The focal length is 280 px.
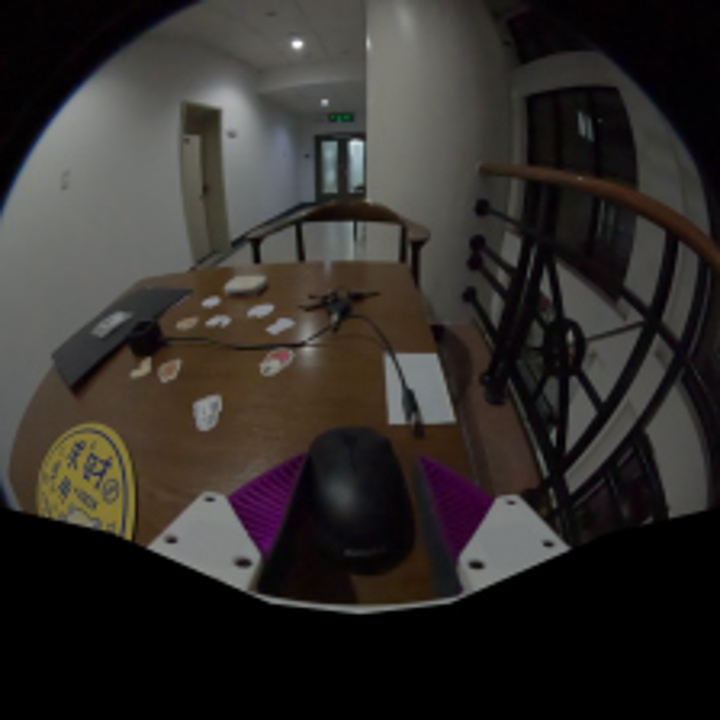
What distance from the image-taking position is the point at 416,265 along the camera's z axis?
0.82 m

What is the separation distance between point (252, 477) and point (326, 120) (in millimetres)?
6889

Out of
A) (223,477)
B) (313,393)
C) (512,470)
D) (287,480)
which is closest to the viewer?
(287,480)

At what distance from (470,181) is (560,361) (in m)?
0.93

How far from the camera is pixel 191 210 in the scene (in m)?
2.50

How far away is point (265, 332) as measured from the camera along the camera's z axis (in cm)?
34.7

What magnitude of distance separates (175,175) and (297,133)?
4338 mm

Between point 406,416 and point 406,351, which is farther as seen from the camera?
point 406,351

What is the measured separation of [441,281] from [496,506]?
141.4 centimetres

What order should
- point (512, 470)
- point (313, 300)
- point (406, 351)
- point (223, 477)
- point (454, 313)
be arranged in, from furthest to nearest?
point (454, 313), point (512, 470), point (313, 300), point (406, 351), point (223, 477)

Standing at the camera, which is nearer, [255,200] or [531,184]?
[531,184]

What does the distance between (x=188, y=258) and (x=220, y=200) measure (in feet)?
3.29

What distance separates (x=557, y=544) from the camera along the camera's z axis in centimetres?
5.6

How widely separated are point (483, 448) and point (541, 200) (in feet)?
2.92

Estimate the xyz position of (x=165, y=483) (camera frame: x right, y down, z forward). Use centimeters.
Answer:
(-16.1, 10.3, 17.1)

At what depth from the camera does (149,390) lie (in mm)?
256

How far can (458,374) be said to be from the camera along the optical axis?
1.27 m

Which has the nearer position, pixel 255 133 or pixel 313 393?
pixel 313 393

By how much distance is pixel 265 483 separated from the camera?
111 millimetres

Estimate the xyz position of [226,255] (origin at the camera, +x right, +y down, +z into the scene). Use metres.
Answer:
(-1.748, -1.351, 3.202)

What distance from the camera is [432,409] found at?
0.25m

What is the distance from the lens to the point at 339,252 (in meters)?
3.33

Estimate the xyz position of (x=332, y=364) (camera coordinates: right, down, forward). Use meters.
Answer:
(-0.030, 0.006, 0.299)
